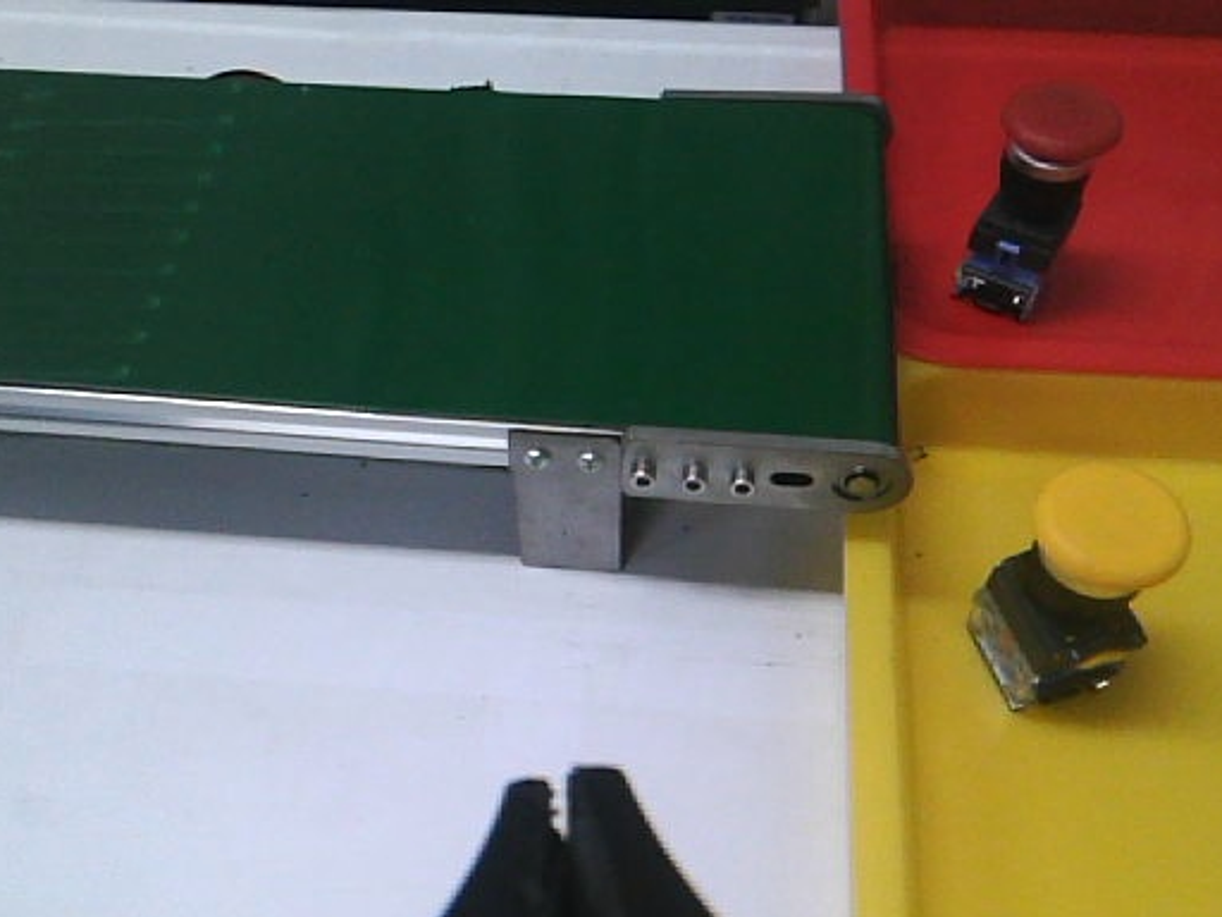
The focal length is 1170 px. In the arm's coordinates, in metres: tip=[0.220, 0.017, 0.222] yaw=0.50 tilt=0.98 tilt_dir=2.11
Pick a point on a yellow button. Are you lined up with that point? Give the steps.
Yellow button: at (1111, 526)
Spot straight below the gripper: below the image
Gap right in the image: about 0.128 m
Gap up in the image: about 0.135 m
Image right, in the arm's axes = (cos(yaw), sin(yaw)) = (cos(0.50), sin(0.50)) = (0.878, 0.479)
Image up, in the arm's axes = (-sin(yaw), cos(yaw)) = (-0.479, 0.878)
Move = gap right * image right + gap up * image up = 0.128 * (0.878, 0.479) + 0.135 * (-0.479, 0.878) = (0.048, 0.180) m
New position = tip + move = (0.220, 0.017) + (0.048, 0.180) = (0.268, 0.197) m
Length of the move = sqrt(0.048^2 + 0.180^2) = 0.186 m
Lined up (within 0.02 m)? 0.186 >= 0.02, so no
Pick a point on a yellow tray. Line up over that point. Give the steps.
Yellow tray: at (1094, 870)
Spot straight below the gripper: below the image
Gap right in the image: about 0.130 m
Gap up in the image: about 0.074 m
Image right, in the arm's axes = (cos(yaw), sin(yaw)) = (cos(0.50), sin(0.50)) = (0.878, 0.479)
Image up, in the arm's axes = (-sin(yaw), cos(yaw)) = (-0.479, 0.878)
Move = gap right * image right + gap up * image up = 0.130 * (0.878, 0.479) + 0.074 * (-0.479, 0.878) = (0.079, 0.127) m
New position = tip + move = (0.220, 0.017) + (0.079, 0.127) = (0.299, 0.144) m
Length of the move = sqrt(0.079^2 + 0.127^2) = 0.150 m
Lined up before the move (within 0.02 m)? 0.150 >= 0.02, so no
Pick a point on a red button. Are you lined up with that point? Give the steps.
Red button: at (1056, 120)
Spot straight below the gripper: below the image
Gap right in the image: about 0.153 m
Gap up in the image: about 0.293 m
Image right, in the arm's axes = (cos(yaw), sin(yaw)) = (cos(0.50), sin(0.50)) = (0.878, 0.479)
Image up, in the arm's axes = (-sin(yaw), cos(yaw)) = (-0.479, 0.878)
Move = gap right * image right + gap up * image up = 0.153 * (0.878, 0.479) + 0.293 * (-0.479, 0.878) = (-0.006, 0.331) m
New position = tip + move = (0.220, 0.017) + (-0.006, 0.331) = (0.214, 0.348) m
Length of the move = sqrt((-0.006)^2 + 0.331^2) = 0.331 m
Lined up (within 0.02 m)? 0.331 >= 0.02, so no
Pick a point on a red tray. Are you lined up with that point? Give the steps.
Red tray: at (1189, 273)
Spot straight below the gripper: below the image
Gap right in the image: about 0.225 m
Gap up in the image: about 0.302 m
Image right, in the arm's axes = (cos(yaw), sin(yaw)) = (cos(0.50), sin(0.50)) = (0.878, 0.479)
Image up, in the arm's axes = (-sin(yaw), cos(yaw)) = (-0.479, 0.878)
Move = gap right * image right + gap up * image up = 0.225 * (0.878, 0.479) + 0.302 * (-0.479, 0.878) = (0.053, 0.373) m
New position = tip + move = (0.220, 0.017) + (0.053, 0.373) = (0.273, 0.390) m
Length of the move = sqrt(0.053^2 + 0.373^2) = 0.377 m
Lined up (within 0.02 m)? 0.377 >= 0.02, so no
